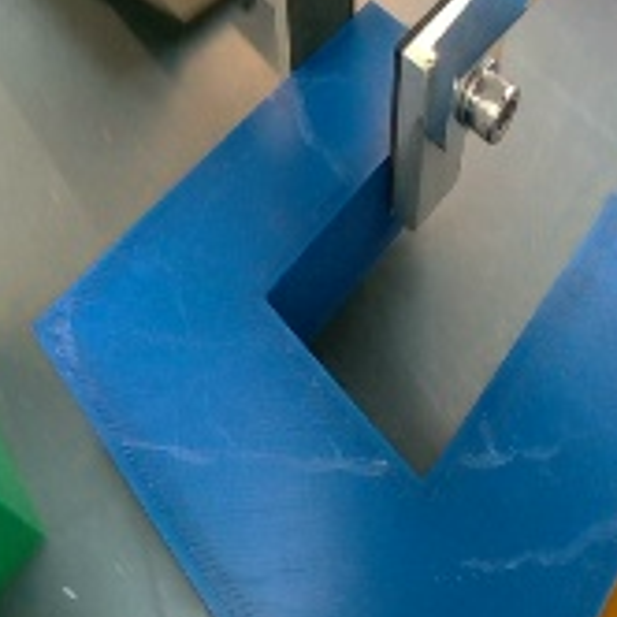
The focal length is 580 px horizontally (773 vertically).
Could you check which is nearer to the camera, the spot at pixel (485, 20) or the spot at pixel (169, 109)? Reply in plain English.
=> The spot at pixel (485, 20) is closer to the camera.
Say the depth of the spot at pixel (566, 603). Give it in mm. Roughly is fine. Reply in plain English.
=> About 96mm from the camera.
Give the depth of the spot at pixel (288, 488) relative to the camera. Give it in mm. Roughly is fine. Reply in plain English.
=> Somewhere near 107mm.
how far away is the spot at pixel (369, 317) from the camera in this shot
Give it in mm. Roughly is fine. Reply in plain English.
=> Roughly 164mm.
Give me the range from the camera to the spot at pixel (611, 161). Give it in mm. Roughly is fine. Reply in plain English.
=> I'd estimate 181mm.
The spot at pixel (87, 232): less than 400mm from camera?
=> yep
